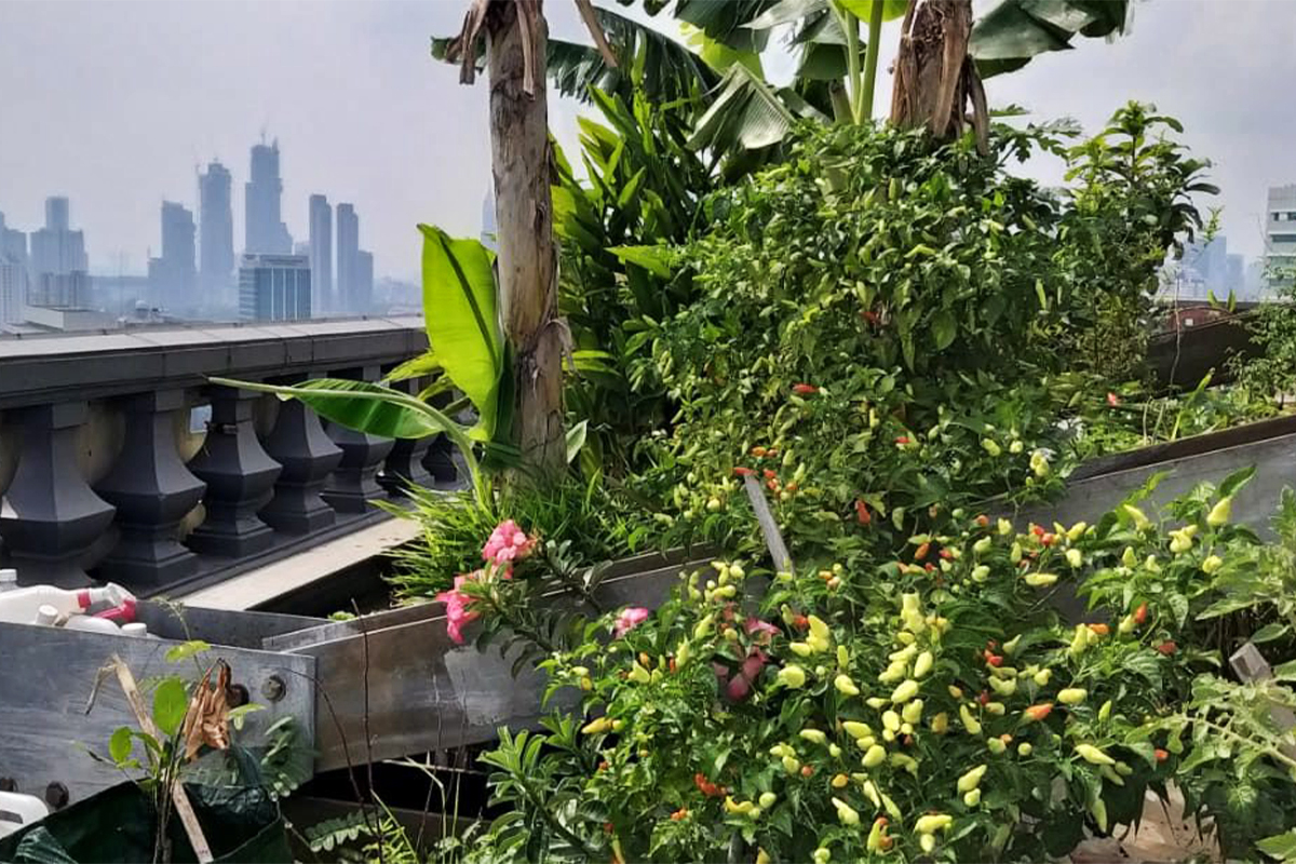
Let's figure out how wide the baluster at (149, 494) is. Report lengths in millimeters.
310 millimeters

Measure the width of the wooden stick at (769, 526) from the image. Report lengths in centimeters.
3.5 centimeters

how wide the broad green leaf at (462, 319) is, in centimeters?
18.5 centimeters

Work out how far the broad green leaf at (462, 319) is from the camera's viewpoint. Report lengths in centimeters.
407.4 centimeters

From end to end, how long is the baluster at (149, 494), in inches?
22.0 inches

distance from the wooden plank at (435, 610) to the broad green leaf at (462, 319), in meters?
0.804 meters

